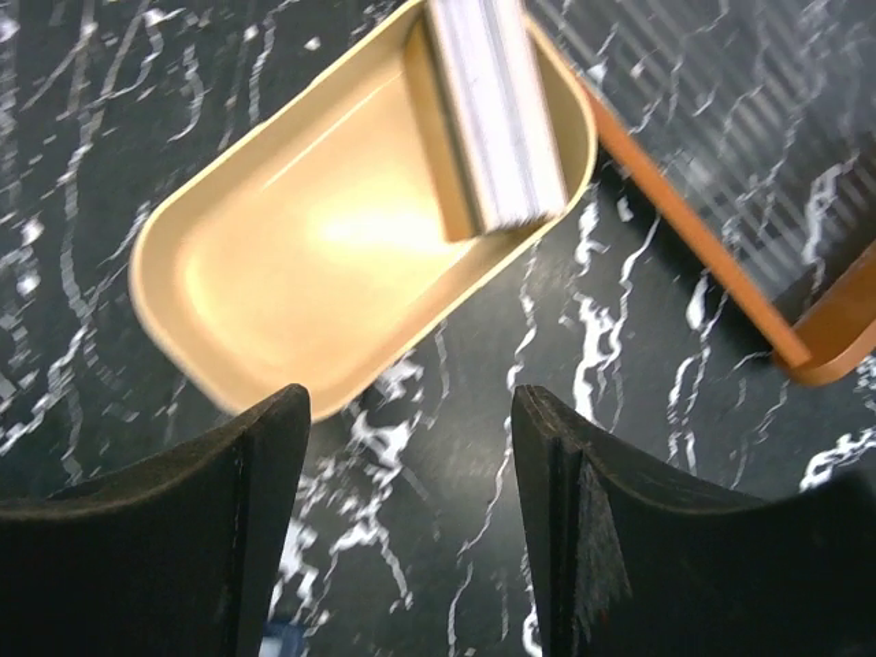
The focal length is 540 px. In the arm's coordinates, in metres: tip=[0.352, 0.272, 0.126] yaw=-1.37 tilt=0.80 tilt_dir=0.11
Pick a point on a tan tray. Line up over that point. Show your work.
Tan tray: pixel (299, 263)
Where the gripper would land: (395, 357)
Error right in the image: about -0.043 m
Error up in the image: about 0.040 m
Image right, in the arm's axes = (cos(yaw), sin(yaw)) = (cos(-1.37), sin(-1.37)) = (0.199, -0.980)
Image up, in the arm's axes = (-sin(yaw), cos(yaw)) = (0.980, 0.199)
Move = error right * image right + error up * image up = -0.043 * (0.199, -0.980) + 0.040 * (0.980, 0.199) = (0.031, 0.050) m
Goal = tip + move = (0.352, 0.272) + (0.031, 0.050) = (0.383, 0.322) m
Length of the move = sqrt(0.031^2 + 0.050^2) = 0.059 m
Lined up to begin with (within 0.02 m)? 0.059 >= 0.02, so no
